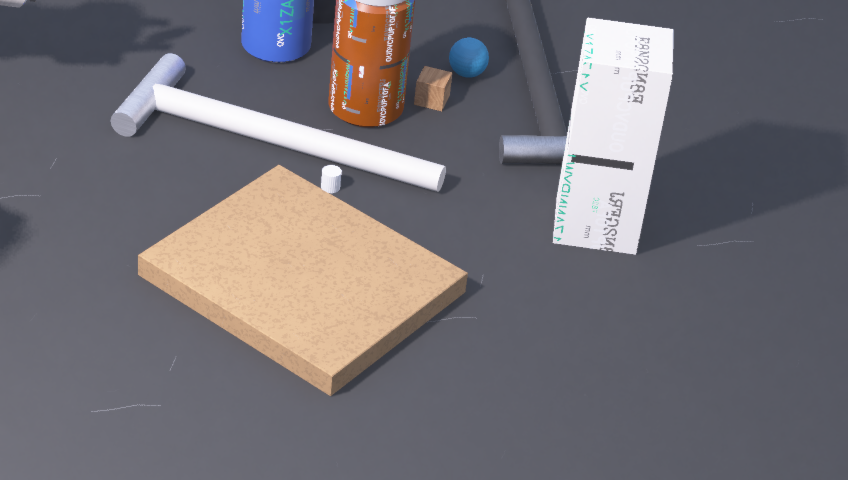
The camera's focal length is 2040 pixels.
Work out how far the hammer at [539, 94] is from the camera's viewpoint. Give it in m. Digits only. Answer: 2.00
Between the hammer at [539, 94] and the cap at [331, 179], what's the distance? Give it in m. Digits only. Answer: 0.25
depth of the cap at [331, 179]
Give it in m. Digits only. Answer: 1.87
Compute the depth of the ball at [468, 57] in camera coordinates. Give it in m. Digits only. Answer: 2.02
